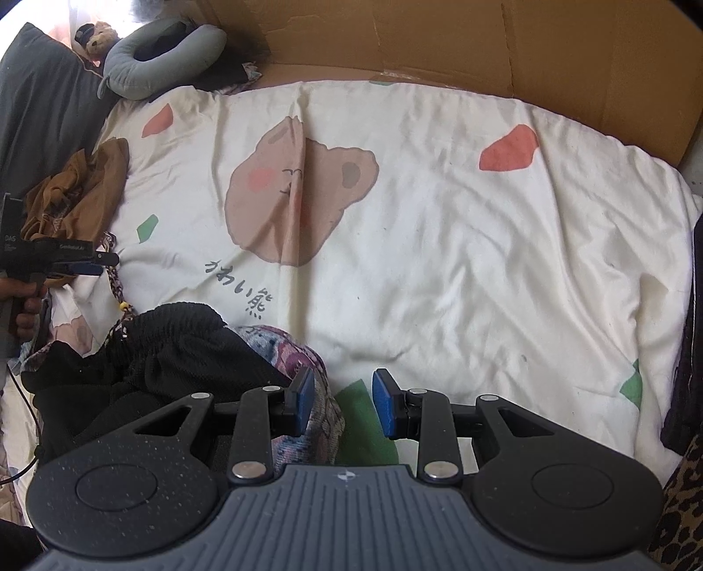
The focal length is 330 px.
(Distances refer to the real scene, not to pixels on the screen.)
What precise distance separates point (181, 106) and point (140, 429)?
598mm

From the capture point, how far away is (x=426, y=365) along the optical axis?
0.697 ft

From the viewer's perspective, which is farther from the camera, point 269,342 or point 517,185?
point 517,185

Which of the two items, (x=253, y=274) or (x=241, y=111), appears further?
(x=241, y=111)

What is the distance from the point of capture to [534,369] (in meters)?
0.189

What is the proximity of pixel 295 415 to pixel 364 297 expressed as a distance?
16.4cm

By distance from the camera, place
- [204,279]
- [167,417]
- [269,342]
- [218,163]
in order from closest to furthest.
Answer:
[167,417], [269,342], [204,279], [218,163]

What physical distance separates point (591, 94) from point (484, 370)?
1.051 feet

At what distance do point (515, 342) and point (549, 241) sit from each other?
90 mm

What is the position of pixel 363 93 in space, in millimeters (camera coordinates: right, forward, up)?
(19, 371, 272)

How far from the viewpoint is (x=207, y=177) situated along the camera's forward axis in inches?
15.05

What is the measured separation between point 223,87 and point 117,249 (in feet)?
1.202

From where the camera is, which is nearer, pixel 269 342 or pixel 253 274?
pixel 269 342

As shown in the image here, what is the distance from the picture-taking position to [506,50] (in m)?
0.259

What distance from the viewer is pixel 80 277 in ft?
1.302

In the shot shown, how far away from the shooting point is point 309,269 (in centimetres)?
27.3

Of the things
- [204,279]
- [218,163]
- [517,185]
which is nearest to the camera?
[517,185]

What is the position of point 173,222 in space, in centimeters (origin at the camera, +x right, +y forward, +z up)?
(-22.6, 36.9, 9.8)

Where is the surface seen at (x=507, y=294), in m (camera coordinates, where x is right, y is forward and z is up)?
(0.114, 0.217, 0.003)

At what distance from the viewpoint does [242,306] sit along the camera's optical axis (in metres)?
0.277

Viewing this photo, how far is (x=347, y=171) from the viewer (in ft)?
1.030

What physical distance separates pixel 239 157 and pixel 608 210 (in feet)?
1.381

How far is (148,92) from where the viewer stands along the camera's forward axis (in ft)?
1.532
